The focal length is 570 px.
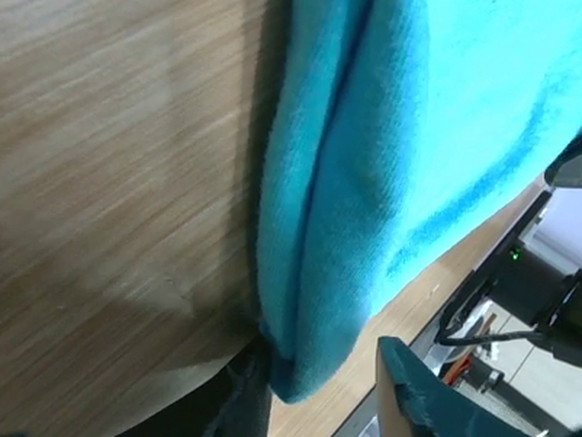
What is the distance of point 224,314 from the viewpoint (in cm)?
11.9

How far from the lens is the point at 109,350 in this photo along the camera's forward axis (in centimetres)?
9.1

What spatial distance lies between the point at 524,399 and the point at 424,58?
4.571m

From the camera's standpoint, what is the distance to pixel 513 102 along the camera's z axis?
154 millimetres

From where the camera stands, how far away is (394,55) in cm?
8.0

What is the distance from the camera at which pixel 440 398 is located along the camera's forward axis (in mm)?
92

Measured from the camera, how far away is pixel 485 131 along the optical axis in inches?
5.90

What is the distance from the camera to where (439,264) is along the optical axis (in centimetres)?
32.0

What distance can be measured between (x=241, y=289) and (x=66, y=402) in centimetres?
4.1

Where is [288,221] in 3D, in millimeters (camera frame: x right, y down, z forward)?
(0, 1, 97)

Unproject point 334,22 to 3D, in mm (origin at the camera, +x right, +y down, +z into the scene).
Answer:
(6, -25, 76)

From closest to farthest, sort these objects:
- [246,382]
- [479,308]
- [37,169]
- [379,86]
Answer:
[37,169]
[379,86]
[246,382]
[479,308]

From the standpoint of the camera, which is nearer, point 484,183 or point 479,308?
point 484,183

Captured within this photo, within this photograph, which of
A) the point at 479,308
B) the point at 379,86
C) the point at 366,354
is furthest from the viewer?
the point at 479,308

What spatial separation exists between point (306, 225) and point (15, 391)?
1.99 inches

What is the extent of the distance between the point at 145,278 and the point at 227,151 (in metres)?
0.023

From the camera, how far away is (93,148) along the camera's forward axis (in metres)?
0.064

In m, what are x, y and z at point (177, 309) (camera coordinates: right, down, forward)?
(-0.020, 0.016, 0.101)

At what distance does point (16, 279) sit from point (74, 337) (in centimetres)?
1.8

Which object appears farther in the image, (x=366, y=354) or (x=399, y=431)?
(x=366, y=354)

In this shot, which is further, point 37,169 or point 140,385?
point 140,385

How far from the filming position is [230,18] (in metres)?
0.069

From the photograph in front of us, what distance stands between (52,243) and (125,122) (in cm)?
1.6
